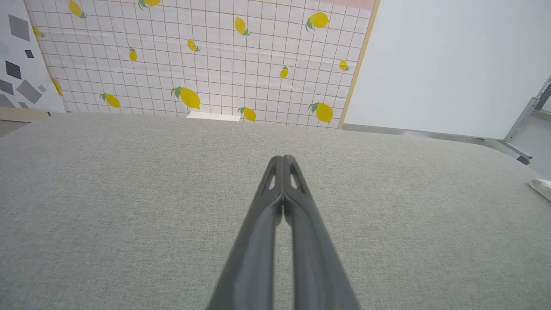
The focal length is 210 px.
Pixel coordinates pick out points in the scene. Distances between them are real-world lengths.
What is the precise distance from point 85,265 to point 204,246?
9.7 centimetres

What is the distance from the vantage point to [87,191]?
23.6cm

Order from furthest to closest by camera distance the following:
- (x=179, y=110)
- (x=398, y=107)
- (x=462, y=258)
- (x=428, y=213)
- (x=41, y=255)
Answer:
(x=398, y=107)
(x=179, y=110)
(x=428, y=213)
(x=462, y=258)
(x=41, y=255)

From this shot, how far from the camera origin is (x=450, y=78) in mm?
1022

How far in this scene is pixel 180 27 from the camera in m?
0.739

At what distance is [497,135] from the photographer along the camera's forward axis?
1.205 meters

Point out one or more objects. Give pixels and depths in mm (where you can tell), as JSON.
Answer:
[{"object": "gridded panel", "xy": [193, 56], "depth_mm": 790}, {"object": "grey fabric table", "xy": [129, 193], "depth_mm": 238}, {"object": "garment", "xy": [543, 187]}]

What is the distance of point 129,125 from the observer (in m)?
0.368

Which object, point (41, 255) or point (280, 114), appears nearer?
point (41, 255)

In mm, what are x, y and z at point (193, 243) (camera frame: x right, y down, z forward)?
(-75, 90, 198)

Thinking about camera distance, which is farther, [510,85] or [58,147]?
[510,85]

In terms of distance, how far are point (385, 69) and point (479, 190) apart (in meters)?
0.825

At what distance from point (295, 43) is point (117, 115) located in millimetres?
618

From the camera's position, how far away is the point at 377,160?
354mm

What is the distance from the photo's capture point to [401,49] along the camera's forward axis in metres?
0.948

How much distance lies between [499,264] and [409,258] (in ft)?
0.352

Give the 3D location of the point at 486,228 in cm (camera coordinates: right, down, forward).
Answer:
(27.0, 10.3, 25.5)

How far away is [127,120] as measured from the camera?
0.382m
